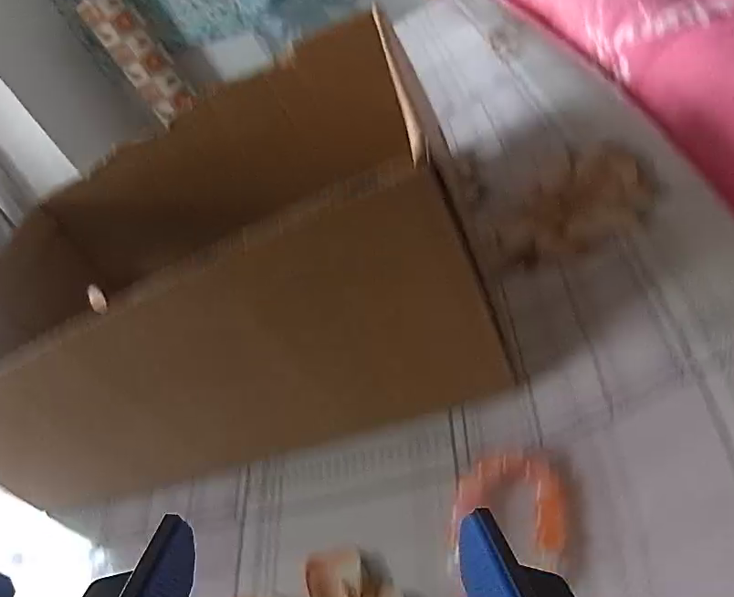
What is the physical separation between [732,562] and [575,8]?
0.436m

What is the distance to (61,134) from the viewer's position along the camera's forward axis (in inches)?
65.38

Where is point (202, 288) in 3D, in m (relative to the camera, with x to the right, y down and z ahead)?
(-0.055, -0.004, 0.183)

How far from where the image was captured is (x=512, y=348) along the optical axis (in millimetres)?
233

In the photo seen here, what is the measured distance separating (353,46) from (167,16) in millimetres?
1937

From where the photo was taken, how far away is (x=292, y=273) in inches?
7.17

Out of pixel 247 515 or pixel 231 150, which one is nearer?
pixel 247 515

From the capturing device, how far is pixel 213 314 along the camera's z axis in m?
0.192

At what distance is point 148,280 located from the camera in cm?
44.1

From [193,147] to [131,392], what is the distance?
0.209 m

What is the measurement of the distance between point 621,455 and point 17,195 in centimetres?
207.2

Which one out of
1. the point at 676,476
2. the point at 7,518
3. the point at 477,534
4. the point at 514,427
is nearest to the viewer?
the point at 477,534

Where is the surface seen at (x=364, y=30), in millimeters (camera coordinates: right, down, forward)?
(1, -168, 324)

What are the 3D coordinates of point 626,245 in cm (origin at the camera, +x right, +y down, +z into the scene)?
(11.4, -2.7, 23.1)

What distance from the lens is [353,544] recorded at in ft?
0.676

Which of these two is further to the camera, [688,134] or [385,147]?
[385,147]

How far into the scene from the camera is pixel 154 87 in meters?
1.868

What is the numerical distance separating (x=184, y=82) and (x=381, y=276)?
2.056 metres

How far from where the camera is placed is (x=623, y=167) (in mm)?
269

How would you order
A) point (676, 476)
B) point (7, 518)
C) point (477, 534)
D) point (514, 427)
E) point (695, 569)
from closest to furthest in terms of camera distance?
1. point (477, 534)
2. point (695, 569)
3. point (676, 476)
4. point (514, 427)
5. point (7, 518)

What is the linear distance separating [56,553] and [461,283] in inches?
10.94

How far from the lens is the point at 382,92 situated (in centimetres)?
35.0

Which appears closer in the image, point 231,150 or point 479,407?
point 479,407
